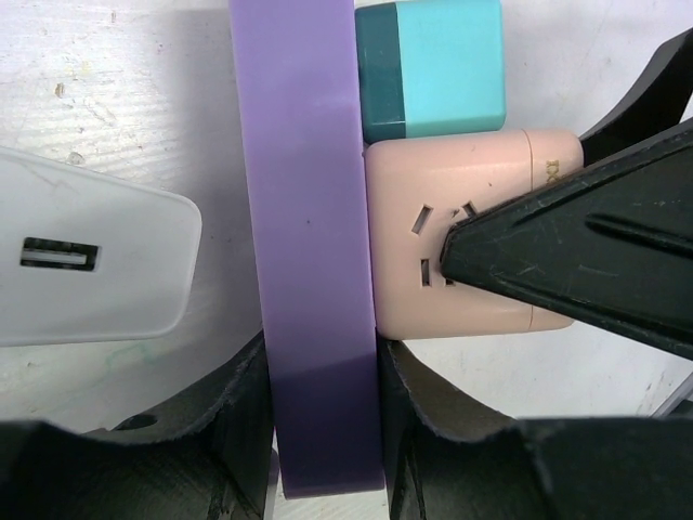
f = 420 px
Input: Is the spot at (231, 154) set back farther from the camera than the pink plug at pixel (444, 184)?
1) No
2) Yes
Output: 2
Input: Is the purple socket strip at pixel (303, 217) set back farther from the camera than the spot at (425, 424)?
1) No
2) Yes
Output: 2
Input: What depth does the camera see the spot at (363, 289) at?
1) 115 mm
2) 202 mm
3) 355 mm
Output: 1
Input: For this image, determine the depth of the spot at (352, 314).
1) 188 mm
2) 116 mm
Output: 2
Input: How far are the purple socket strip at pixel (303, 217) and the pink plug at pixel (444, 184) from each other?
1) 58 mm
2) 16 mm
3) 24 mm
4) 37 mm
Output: 4
